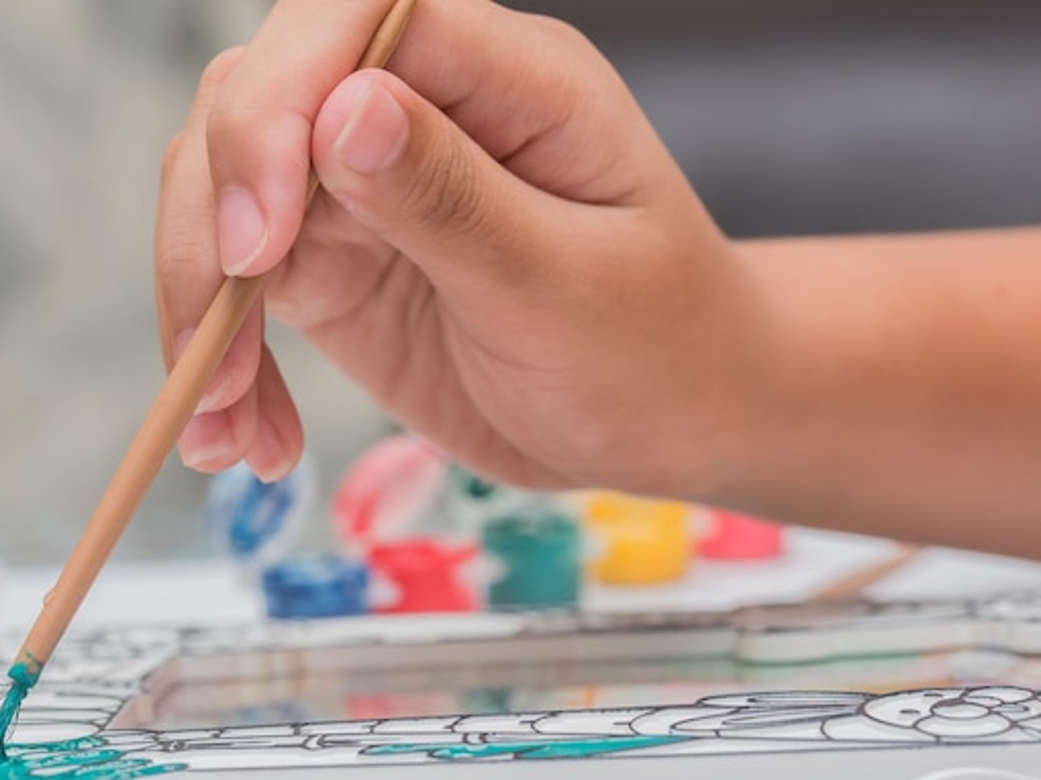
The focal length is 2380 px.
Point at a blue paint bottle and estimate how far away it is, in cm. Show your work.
Position in the image: (315, 587)
Endpoints: (264, 589), (368, 585)
Size in pixels = sqrt((368 - 264)^2 + (589 - 585)^2) = 104 px
Actual size: about 2.3 cm
Depth = focal length * actual size / size in pixels = 2380 * 2.3 / 104 = 52.6 cm
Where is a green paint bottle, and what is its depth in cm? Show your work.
Position in the image: (533, 560)
Endpoints: (523, 511), (546, 607)
Size in pixels = sqrt((546 - 523)^2 + (607 - 511)^2) = 99 px
Actual size: about 2.2 cm
Depth = focal length * actual size / size in pixels = 2380 * 2.2 / 99 = 52.9 cm
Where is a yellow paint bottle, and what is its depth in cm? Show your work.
Position in the image: (637, 540)
Endpoints: (586, 525), (692, 554)
Size in pixels = sqrt((692 - 586)^2 + (554 - 525)^2) = 110 px
Actual size: about 2.6 cm
Depth = focal length * actual size / size in pixels = 2380 * 2.6 / 110 = 56.3 cm
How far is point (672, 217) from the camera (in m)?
0.445
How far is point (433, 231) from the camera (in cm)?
41.5
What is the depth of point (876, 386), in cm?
49.2
